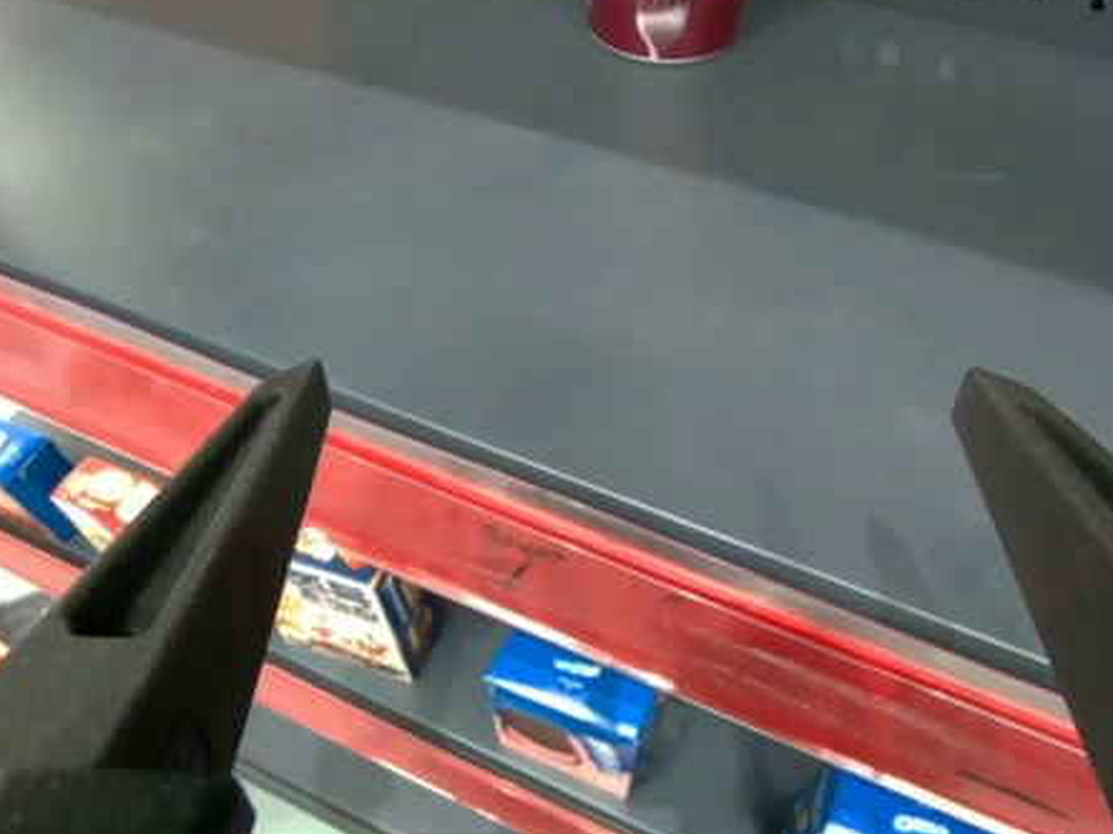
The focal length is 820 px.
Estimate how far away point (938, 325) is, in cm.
27.7
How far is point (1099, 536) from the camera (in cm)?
9.0
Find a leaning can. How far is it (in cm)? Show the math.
Pixel: (667, 3)
Edges: (589, 13), (739, 13)
Apparent size = 739 − 589 = 150 px
True size ≈ 6.4 cm
Distance = focal length × true size ÷ apparent size = 820 × 6.4 ÷ 150 = 35.0 cm
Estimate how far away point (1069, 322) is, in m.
0.279
